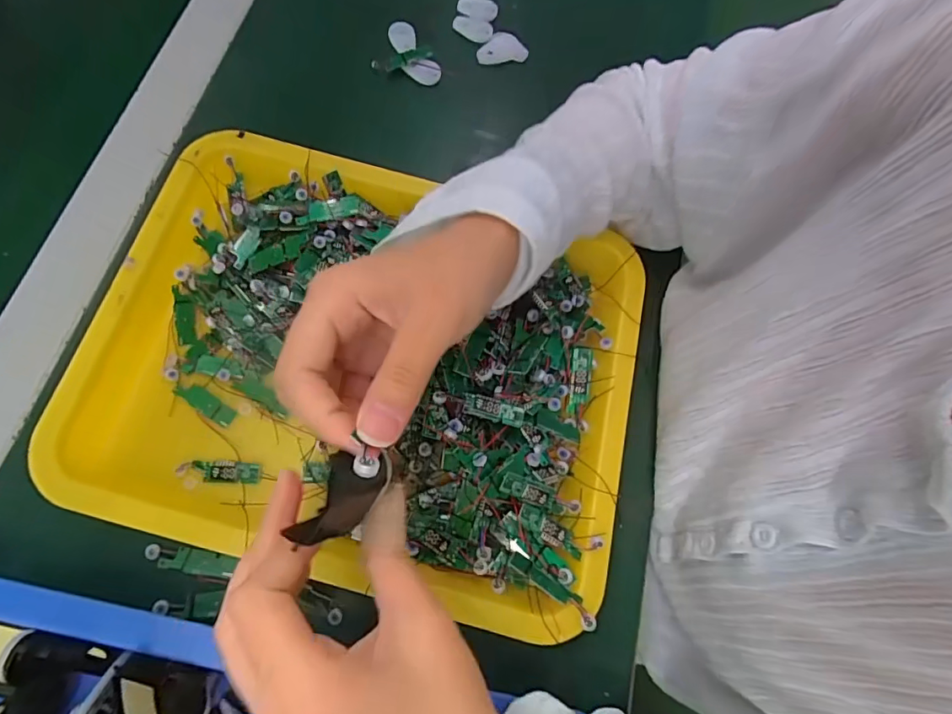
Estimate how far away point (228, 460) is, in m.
0.289
